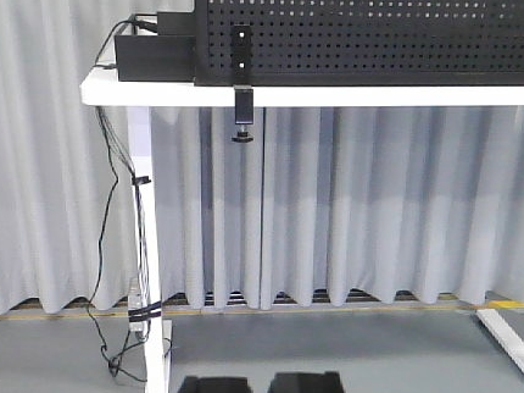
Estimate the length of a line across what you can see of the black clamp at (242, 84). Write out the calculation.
Physical size ≈ 18.2 cm
Edges: (241, 24), (243, 142)
Size in pixels = √((243 - 241)² + (142 - 24)²) = 118 px
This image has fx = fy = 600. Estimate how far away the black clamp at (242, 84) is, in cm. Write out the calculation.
Distance = focal length × physical size / size in pixels = 600 × 18.2 / 118 = 92.5 cm
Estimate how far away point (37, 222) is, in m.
1.757
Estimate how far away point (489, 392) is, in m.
1.620
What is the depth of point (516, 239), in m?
1.971
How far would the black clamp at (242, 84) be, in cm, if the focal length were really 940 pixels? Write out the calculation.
Distance = focal length × physical size / size in pixels = 940 × 18.2 / 118 = 145.0 cm
